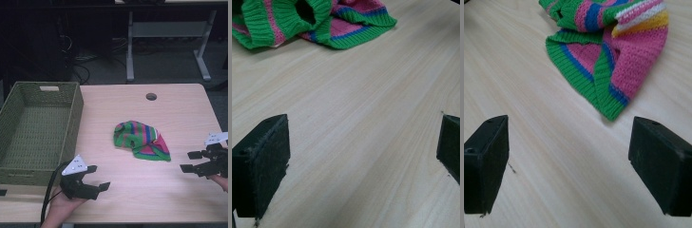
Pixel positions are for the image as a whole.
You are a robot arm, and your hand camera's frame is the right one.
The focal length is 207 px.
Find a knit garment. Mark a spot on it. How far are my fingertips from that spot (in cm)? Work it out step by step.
Where the fingertips would meet: at (565, 125), depth ~ 11.2 cm
Knit garment: at (610, 52), depth ~ 20.8 cm
Ahead = object depth - fingertip depth = 20.8 - 11.2 = 9.6 cm
Right of the fingertips ~ 5.2 cm
Down from the fingertips ~ -6.8 cm
Straight-line distance = sqrt(ahead**2 + right**2 + down**2) = sqrt(9.6**2 + 5.2**2 + (-6.8)**2) = 12.9 cm
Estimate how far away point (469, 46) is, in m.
0.304
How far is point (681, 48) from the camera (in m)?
0.207
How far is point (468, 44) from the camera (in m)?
0.307
